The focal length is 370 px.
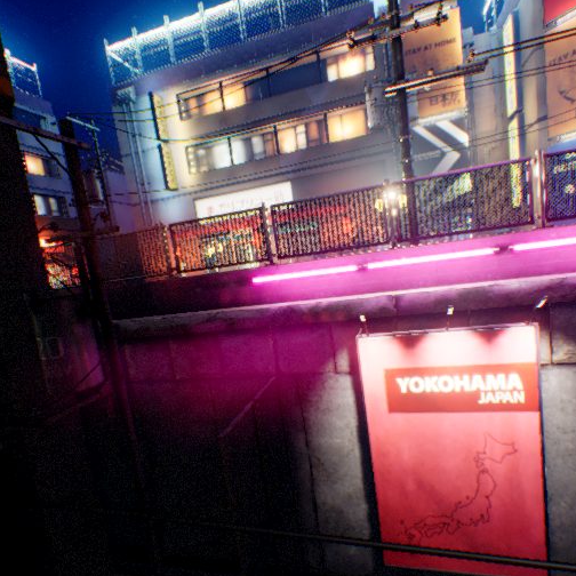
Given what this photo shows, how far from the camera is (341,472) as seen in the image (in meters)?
7.29

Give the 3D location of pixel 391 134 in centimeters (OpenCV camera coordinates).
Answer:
(460, -679, 1664)

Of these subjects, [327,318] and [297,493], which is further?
[297,493]

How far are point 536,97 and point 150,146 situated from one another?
805 inches

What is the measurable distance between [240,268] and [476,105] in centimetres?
1649

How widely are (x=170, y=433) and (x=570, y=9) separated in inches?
847

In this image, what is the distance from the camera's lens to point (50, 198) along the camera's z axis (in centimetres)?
2942

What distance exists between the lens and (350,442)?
7.14m

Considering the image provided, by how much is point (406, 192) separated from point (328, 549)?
24.8ft

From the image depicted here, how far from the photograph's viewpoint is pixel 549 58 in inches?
638

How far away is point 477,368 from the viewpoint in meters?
5.70

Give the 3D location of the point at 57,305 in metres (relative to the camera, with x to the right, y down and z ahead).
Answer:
(-3.46, 0.28, 5.52)

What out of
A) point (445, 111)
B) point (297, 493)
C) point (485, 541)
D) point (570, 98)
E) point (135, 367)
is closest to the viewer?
point (485, 541)

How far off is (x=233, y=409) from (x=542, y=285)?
6181mm

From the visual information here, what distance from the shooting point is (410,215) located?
7.16 meters

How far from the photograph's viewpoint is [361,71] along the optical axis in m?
19.9

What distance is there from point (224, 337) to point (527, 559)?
6.33 meters

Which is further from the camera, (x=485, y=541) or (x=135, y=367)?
(x=135, y=367)

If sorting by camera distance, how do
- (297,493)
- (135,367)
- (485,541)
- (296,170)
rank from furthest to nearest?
1. (296,170)
2. (135,367)
3. (297,493)
4. (485,541)

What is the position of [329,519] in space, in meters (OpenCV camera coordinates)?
(0.88, 4.89, 7.45)

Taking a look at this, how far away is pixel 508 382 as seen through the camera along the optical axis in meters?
5.60

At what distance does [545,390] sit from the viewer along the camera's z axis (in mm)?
6057

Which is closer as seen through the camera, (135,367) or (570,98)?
(135,367)
